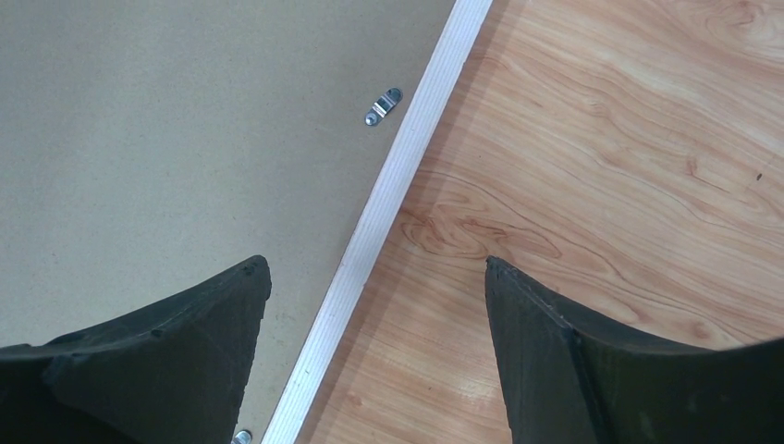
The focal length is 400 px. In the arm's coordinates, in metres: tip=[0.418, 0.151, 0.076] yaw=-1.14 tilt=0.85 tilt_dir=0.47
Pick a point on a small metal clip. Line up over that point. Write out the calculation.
Small metal clip: pixel (387, 101)
Where the gripper would land: (382, 252)
Gap right in the image ≈ 0.003 m
Gap up in the image ≈ 0.077 m
Image right, in the arm's axes = (cos(yaw), sin(yaw)) = (cos(-1.14), sin(-1.14)) = (0.418, -0.909)
Image up, in the arm's axes = (-sin(yaw), cos(yaw)) = (0.909, 0.418)
Move = gap right × image right + gap up × image up = 0.003 × (0.418, -0.909) + 0.077 × (0.909, 0.418) = (0.071, 0.029) m
Goal = tip + move = (0.418, 0.151) + (0.071, 0.029) = (0.489, 0.180) m
Distance to move = √(0.071² + 0.029²) = 0.077 m
Already lined up (within 0.02 m)? 0.077 ≥ 0.02, so no
